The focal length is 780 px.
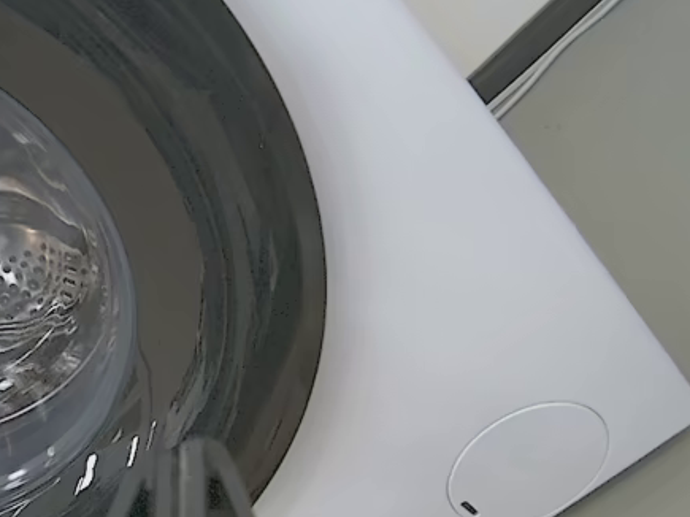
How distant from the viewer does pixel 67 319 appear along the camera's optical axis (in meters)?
0.408

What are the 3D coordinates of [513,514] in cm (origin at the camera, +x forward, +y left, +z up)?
(52.4, -10.7, -16.7)

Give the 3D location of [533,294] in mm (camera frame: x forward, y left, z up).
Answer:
(450, -99, -21)

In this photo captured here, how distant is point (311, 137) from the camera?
0.366 metres

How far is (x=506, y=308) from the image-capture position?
1.474ft

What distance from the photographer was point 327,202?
15.19 inches

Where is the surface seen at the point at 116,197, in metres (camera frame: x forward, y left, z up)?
(0.347, 0.103, 0.028)

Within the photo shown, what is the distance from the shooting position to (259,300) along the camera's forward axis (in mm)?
379

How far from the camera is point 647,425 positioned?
51.3cm

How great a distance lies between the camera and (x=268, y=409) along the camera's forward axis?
410 mm

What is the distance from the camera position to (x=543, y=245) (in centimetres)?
43.7

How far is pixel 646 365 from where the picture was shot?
489mm
